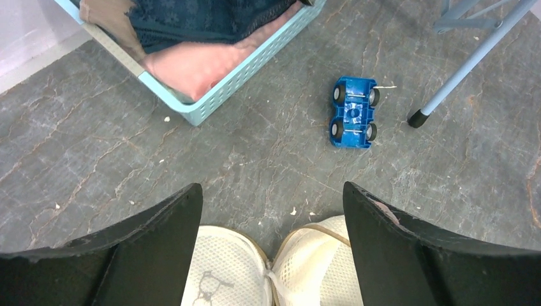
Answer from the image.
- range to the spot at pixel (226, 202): 34.7 centimetres
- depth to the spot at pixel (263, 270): 32.7 centimetres
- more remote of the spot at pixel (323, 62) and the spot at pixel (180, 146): the spot at pixel (323, 62)
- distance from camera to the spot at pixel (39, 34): 33.9 centimetres
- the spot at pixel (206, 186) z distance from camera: 34.7 centimetres
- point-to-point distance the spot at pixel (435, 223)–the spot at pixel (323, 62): 28.6 centimetres
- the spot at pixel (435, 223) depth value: 39.2 centimetres
